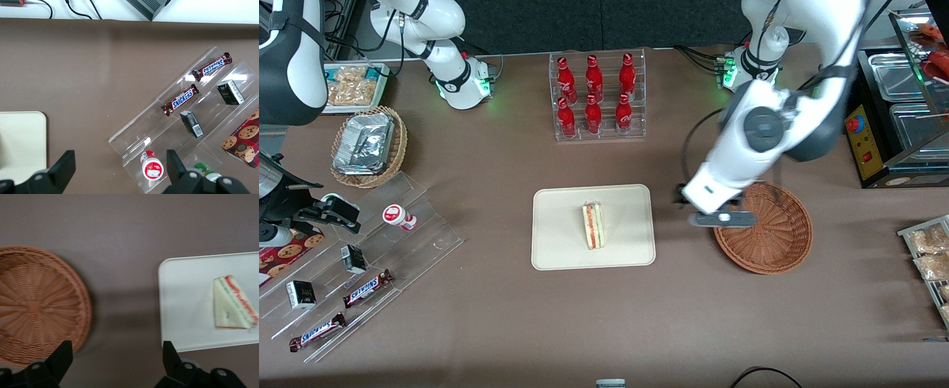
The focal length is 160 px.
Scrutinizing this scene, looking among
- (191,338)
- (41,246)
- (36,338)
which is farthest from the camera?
(191,338)

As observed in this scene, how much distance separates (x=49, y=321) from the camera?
40.4 centimetres

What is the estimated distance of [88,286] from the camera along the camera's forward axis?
16.04 inches

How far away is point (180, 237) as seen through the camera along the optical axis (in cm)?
40.3

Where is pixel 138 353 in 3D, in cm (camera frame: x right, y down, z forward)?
(2.3, 17.5, 45.1)

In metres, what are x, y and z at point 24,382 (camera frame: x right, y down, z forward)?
(-0.063, 0.053, 0.093)

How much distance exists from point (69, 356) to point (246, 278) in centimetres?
48.3

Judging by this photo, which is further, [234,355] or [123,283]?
[234,355]

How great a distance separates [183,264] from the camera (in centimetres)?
41.3

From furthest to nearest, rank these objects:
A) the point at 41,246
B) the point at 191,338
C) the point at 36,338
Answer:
the point at 191,338 → the point at 36,338 → the point at 41,246

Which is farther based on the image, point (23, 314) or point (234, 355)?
point (234, 355)

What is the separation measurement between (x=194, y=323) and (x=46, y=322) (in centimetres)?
40.1

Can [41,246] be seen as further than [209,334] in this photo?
No

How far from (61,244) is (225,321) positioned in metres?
0.463

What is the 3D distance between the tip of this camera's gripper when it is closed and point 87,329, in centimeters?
22.8

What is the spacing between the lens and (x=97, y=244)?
1.286 ft

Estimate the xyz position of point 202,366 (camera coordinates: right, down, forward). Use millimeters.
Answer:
(217, 220, 471)

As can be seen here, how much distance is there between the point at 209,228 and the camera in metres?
0.403

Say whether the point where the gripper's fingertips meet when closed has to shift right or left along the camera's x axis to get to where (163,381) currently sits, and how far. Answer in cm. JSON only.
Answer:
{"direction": "right", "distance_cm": 3.0}

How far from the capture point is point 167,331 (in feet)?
1.450

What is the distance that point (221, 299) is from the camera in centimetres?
41.1

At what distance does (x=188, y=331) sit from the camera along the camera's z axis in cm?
44.7

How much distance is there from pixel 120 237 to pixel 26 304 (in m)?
0.290

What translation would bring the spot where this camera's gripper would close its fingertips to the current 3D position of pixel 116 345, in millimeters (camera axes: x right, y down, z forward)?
(-28, 94, 278)

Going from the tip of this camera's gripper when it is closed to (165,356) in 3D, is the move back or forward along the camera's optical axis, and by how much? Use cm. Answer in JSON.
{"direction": "back", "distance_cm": 2.7}

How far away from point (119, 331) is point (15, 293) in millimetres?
282

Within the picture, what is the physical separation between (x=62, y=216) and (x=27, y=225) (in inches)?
3.35
